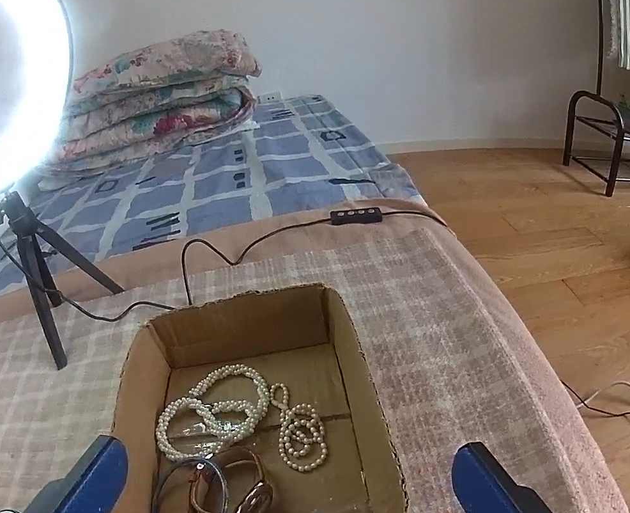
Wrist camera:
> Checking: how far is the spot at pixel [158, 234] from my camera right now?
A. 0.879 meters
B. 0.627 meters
B
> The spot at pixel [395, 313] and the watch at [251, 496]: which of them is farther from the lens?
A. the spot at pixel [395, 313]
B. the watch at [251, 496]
A
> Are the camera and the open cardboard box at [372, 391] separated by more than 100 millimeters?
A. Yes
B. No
A
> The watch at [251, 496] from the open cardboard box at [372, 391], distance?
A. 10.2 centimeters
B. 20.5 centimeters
A
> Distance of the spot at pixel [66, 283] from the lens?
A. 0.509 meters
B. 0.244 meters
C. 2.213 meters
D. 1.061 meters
A
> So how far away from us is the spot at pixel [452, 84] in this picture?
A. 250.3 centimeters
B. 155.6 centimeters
B
